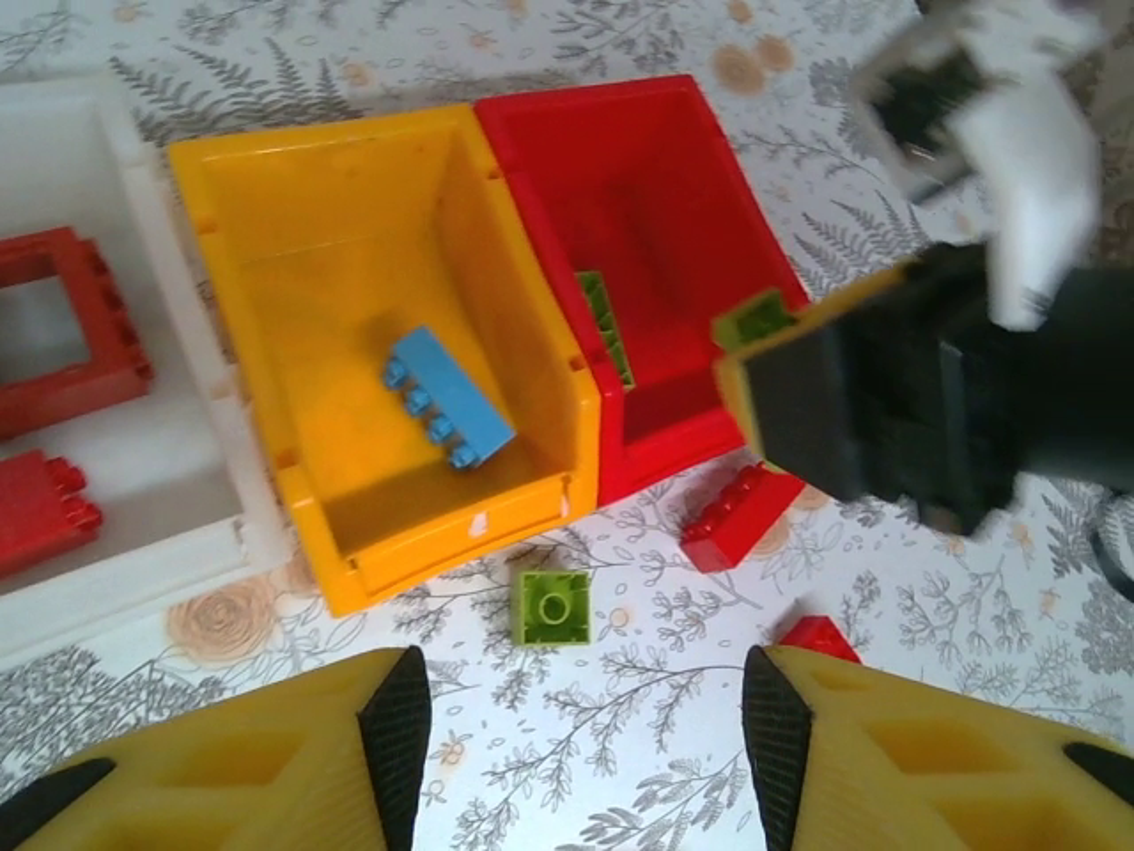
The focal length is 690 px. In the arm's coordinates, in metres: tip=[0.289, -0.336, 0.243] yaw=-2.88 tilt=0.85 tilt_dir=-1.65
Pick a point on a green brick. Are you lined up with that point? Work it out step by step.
Green brick: at (550, 598)
Going straight down, the gripper lands at: (399, 671)
Error right in the image ~ 0.061 m
Error up in the image ~ 0.030 m
Image right, in the arm's axes = (cos(yaw), sin(yaw)) = (cos(-2.88), sin(-2.88)) = (-0.966, -0.259)
Image up, in the arm's axes = (-sin(yaw), cos(yaw)) = (0.259, -0.966)
Move = error right * image right + error up * image up = 0.061 * (-0.966, -0.259) + 0.030 * (0.259, -0.966) = (-0.051, -0.045) m
New position = tip + move = (0.289, -0.336) + (-0.051, -0.045) = (0.238, -0.381) m
Length of the move = sqrt((-0.051)**2 + (-0.045)**2) = 0.068 m
Lined up (within 0.02 m)? 0.068 >= 0.02, so no
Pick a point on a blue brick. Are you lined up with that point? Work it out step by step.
Blue brick: at (443, 390)
Going straight down, the gripper lands at: (399, 671)
Error right in the image ~ 0.007 m
Error up in the image ~ 0.115 m
Image right, in the arm's axes = (cos(yaw), sin(yaw)) = (cos(-2.88), sin(-2.88)) = (-0.966, -0.259)
Image up, in the arm's axes = (-sin(yaw), cos(yaw)) = (0.259, -0.966)
Move = error right * image right + error up * image up = 0.007 * (-0.966, -0.259) + 0.115 * (0.259, -0.966) = (0.023, -0.113) m
New position = tip + move = (0.289, -0.336) + (0.023, -0.113) = (0.312, -0.449) m
Length of the move = sqrt(0.023**2 + (-0.113)**2) = 0.115 m
Lined up (within 0.02 m)? 0.115 >= 0.02, so no
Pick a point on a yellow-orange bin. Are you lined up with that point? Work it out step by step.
Yellow-orange bin: at (348, 234)
Going straight down, the gripper lands at: (399, 671)
Error right in the image ~ -0.040 m
Error up in the image ~ 0.196 m
Image right, in the arm's axes = (cos(yaw), sin(yaw)) = (cos(-2.88), sin(-2.88)) = (-0.966, -0.259)
Image up, in the arm's axes = (-sin(yaw), cos(yaw)) = (0.259, -0.966)
Move = error right * image right + error up * image up = -0.040 * (-0.966, -0.259) + 0.196 * (0.259, -0.966) = (0.089, -0.179) m
New position = tip + move = (0.289, -0.336) + (0.089, -0.179) = (0.378, -0.515) m
Length of the move = sqrt(0.089**2 + (-0.179)**2) = 0.200 m
Lined up (within 0.02 m)? 0.200 >= 0.02, so no
